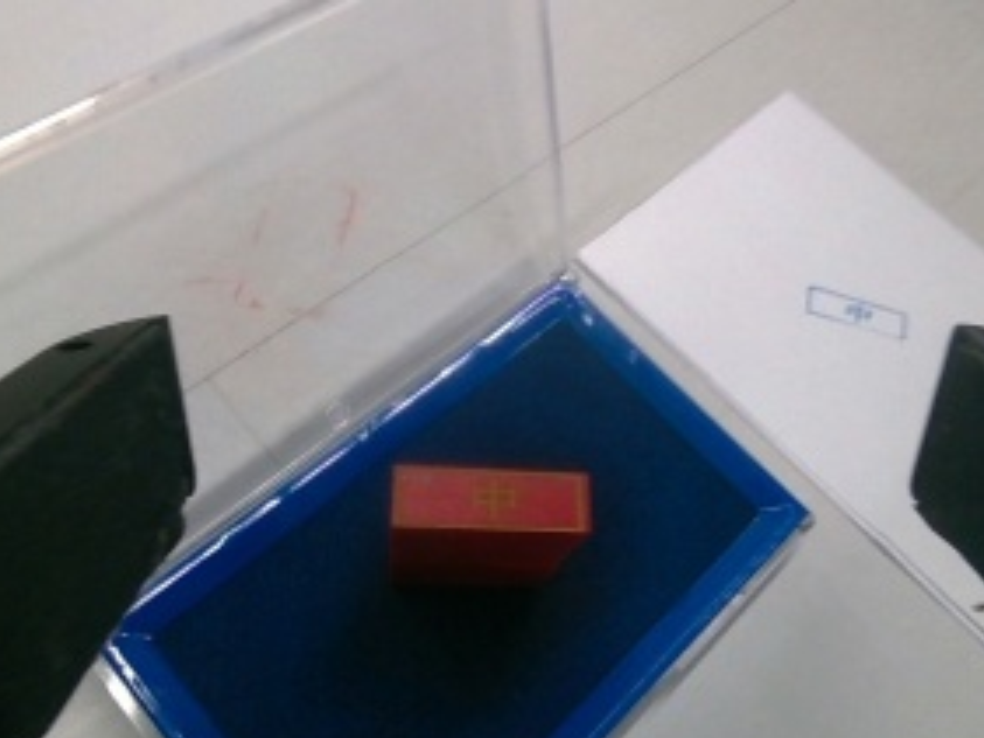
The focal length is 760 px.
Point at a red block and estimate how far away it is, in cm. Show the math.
Pixel: (488, 522)
Opposite edges: (393, 524), (590, 524)
Size in pixels = 590 - 393 = 197 px
Actual size ≈ 3.2 cm
Distance = focal length * actual size / size in pixels = 760 * 3.2 / 197 = 12.3 cm
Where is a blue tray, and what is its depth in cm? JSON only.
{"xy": [372, 708], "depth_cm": 14.7}
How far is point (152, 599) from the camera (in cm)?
14.8
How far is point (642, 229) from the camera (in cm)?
22.0
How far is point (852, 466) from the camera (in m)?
0.20
